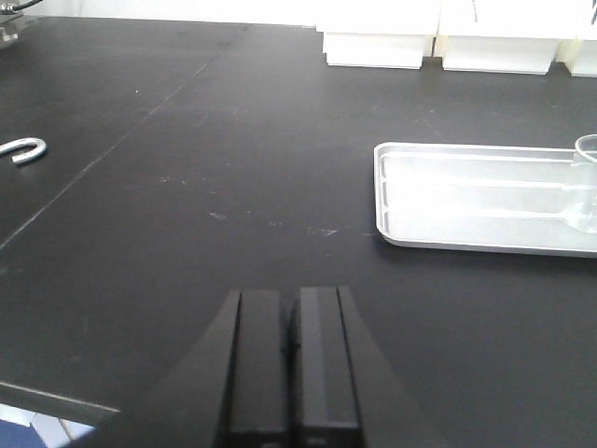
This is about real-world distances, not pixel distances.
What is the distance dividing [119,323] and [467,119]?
0.428m

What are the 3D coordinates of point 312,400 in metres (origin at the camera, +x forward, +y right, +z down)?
(0.076, 0.004, 0.033)

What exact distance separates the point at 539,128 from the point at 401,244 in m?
0.268

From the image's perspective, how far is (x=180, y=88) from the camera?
64.7 centimetres

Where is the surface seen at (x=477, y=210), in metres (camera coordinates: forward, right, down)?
(0.384, 0.157, 0.006)

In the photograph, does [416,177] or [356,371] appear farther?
[416,177]

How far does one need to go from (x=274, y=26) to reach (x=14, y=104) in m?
0.493

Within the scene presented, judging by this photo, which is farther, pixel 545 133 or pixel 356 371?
pixel 545 133

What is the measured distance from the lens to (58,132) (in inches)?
21.23

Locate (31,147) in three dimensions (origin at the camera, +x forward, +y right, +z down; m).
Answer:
(0.504, -0.279, -0.061)

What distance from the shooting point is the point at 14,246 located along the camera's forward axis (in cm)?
36.8

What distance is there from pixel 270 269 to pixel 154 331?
3.56 inches

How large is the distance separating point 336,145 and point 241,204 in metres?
0.141

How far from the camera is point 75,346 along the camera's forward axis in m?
0.289

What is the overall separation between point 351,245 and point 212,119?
0.280m

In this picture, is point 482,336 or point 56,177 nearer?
point 482,336

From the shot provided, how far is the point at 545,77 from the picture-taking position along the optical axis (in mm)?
623

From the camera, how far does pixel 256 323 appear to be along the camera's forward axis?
3.93 inches

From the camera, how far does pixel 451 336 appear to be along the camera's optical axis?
0.285 metres

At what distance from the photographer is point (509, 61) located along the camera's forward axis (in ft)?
2.041

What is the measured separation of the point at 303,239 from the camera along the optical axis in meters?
0.365

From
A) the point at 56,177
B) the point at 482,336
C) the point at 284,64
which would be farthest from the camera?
the point at 284,64

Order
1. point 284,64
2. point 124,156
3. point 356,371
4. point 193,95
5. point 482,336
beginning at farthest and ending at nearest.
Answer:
point 284,64, point 193,95, point 124,156, point 482,336, point 356,371
